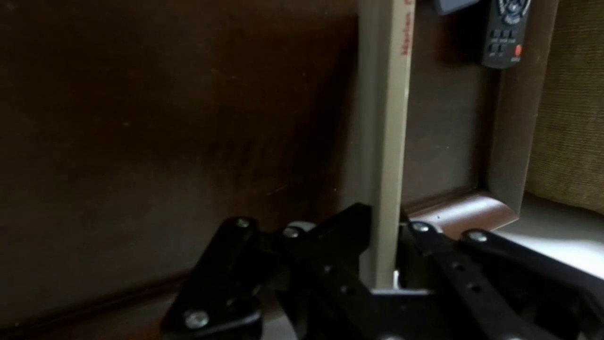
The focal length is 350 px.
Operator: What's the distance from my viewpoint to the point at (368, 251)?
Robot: 10.4 centimeters
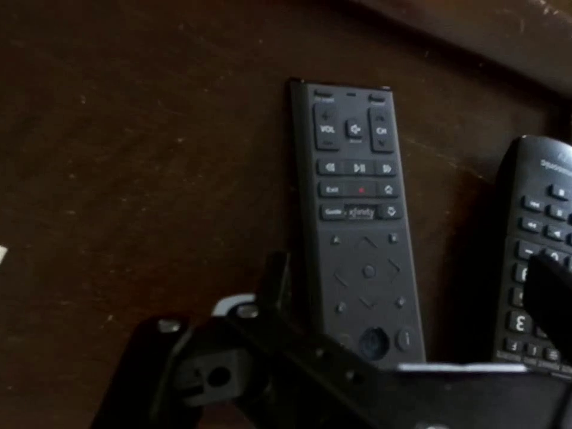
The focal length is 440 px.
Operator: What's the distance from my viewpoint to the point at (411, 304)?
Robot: 17.0 centimeters
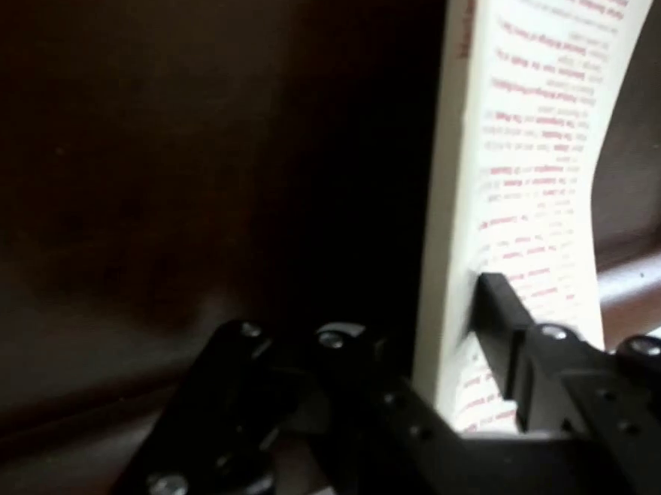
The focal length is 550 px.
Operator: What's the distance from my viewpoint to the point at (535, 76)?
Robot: 16.8 centimeters
